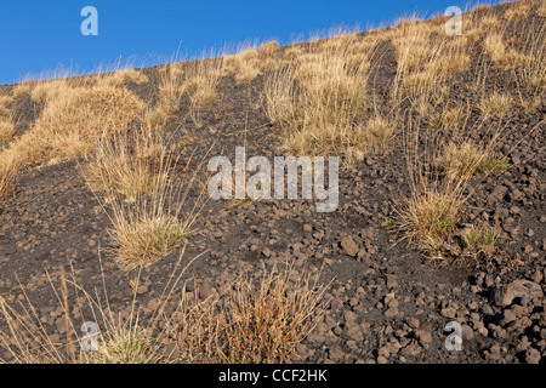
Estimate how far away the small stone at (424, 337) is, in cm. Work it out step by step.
Opposite edges: (415, 337), (432, 337)
Real span ≈ 10.1 cm
Apparent span = 432 − 415 = 17 px
Focal length ≈ 410 px
Depth = focal length × real span ÷ apparent span = 410 × 10.1 ÷ 17 = 243.6 cm
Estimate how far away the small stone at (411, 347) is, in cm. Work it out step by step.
Opposite edges: (402, 354), (417, 341)
Real span ≈ 11.6 cm
Apparent span = √((417 − 402)² + (354 − 341)²) = 20 px
Depth = focal length × real span ÷ apparent span = 410 × 11.6 ÷ 20 = 237.8 cm
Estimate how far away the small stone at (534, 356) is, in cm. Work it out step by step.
Opposite edges: (524, 355), (542, 355)
Real span ≈ 9.4 cm
Apparent span = 542 − 524 = 18 px
Depth = focal length × real span ÷ apparent span = 410 × 9.4 ÷ 18 = 214.1 cm
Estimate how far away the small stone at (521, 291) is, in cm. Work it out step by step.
Opposite edges: (492, 298), (541, 286)
Real span ≈ 33.6 cm
Apparent span = √((541 − 492)² + (298 − 286)²) = 50 px
Depth = focal length × real span ÷ apparent span = 410 × 33.6 ÷ 50 = 275.5 cm
